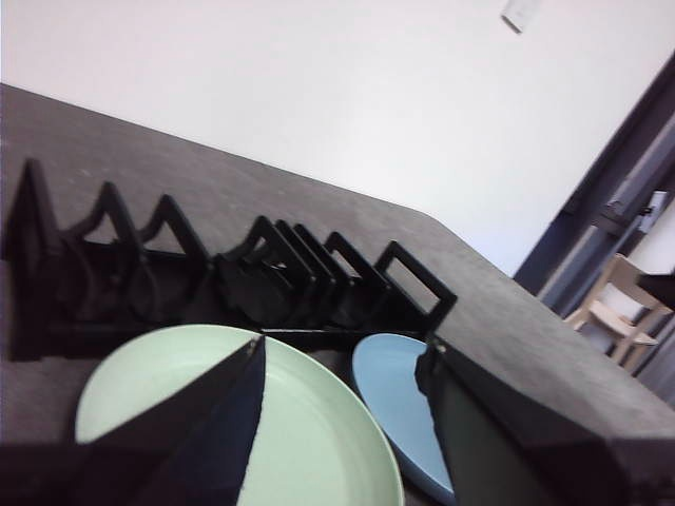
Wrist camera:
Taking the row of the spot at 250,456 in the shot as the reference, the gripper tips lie above it.
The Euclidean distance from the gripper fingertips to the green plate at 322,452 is 9.1 in.
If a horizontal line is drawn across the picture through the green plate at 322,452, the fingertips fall above it.
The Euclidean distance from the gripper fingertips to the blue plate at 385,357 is 13.8 in.
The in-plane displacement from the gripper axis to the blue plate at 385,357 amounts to 1.6 in to the right and 7.5 in down.
